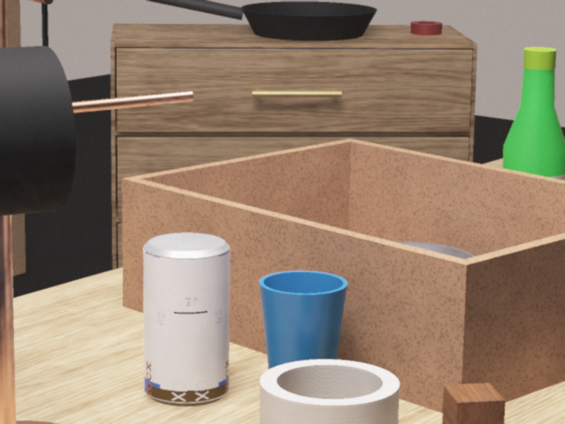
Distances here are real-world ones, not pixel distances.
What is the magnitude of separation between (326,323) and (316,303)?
0.066 feet

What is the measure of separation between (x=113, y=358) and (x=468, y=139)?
156.6 centimetres

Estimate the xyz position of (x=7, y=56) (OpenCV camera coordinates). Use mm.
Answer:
(-155, -88, 939)

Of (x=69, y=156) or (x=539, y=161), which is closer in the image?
(x=69, y=156)

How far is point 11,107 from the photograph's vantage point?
917 mm

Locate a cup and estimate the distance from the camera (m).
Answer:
(302, 315), 1.254 m

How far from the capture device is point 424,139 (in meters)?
2.856

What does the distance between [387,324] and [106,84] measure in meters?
6.053

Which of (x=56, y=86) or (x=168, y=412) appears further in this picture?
(x=168, y=412)

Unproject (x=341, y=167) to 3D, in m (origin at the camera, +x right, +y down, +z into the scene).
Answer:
(0.059, -0.045, 1.691)

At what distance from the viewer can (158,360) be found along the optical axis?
1.268 metres

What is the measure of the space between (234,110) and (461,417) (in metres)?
1.689

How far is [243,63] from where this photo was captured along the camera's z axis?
9.192 feet

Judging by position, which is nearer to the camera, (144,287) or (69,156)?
(69,156)

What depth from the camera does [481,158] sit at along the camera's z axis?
5765mm

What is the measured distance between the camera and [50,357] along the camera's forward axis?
138.5cm

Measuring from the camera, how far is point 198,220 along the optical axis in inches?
56.61

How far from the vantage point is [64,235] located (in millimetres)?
4618
